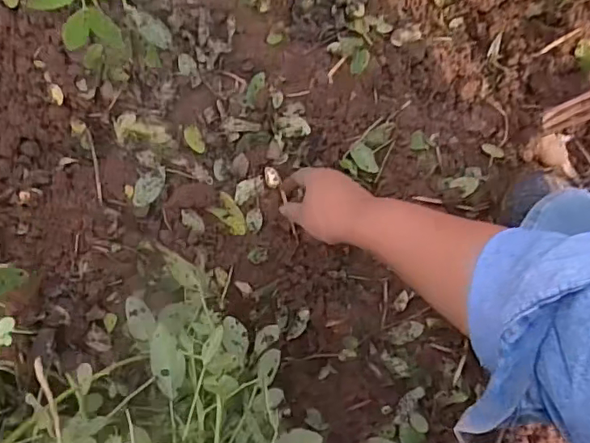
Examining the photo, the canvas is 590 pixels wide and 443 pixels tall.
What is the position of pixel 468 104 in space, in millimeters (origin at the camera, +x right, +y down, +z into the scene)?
(207, -140, 673)

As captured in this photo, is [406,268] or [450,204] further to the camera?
[450,204]

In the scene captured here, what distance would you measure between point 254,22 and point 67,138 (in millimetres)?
269

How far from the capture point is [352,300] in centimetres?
66.9

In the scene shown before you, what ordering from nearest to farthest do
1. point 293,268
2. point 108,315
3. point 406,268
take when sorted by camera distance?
point 406,268
point 108,315
point 293,268

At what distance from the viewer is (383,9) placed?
0.679 meters

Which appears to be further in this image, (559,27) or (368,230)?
(559,27)

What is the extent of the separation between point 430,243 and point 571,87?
380 mm

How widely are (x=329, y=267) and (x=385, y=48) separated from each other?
0.274 meters

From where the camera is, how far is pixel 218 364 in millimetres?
460

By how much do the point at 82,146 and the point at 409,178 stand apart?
15.85 inches

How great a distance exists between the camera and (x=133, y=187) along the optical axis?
2.046 ft

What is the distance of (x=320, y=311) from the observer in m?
0.657

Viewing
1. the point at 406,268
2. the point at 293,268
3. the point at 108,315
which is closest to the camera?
the point at 406,268

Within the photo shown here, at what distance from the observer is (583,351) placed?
11.07 inches

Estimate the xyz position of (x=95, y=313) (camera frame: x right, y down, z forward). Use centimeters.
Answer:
(-22.6, 10.4, 60.0)

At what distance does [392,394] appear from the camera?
63.8 centimetres

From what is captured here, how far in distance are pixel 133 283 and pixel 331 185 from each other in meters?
0.267

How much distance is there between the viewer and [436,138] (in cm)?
68.1

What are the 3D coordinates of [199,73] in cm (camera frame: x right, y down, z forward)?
(-11.5, -17.8, 64.8)

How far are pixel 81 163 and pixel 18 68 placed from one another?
12.9 centimetres

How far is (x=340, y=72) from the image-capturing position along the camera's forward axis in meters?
0.664

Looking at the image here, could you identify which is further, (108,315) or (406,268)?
(108,315)
